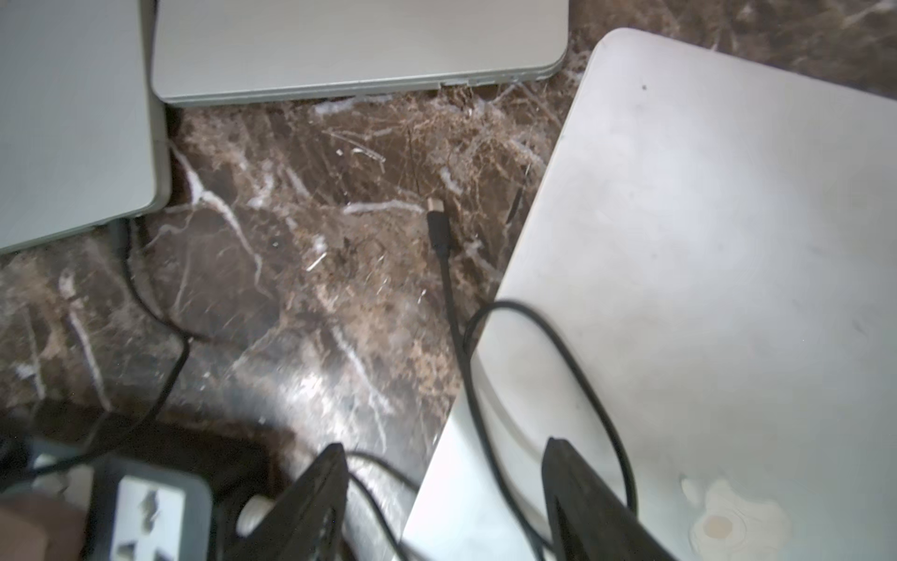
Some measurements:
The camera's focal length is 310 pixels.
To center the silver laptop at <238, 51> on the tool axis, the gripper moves 10.6 centimeters to the left and 11.3 centimeters up.
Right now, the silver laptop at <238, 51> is 19.9 centimeters from the gripper tips.
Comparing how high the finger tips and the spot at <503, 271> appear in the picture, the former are lower.
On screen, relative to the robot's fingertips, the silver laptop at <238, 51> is higher.
